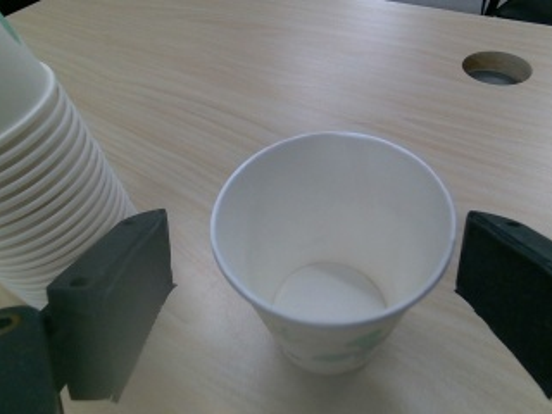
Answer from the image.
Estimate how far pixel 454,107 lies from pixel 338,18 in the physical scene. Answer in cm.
17.4 cm
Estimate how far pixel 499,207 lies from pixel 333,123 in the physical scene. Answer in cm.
11.9 cm
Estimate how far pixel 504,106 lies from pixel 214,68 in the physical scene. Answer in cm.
23.4 cm
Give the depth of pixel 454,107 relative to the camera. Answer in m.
0.263 m
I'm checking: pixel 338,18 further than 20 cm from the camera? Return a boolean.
true
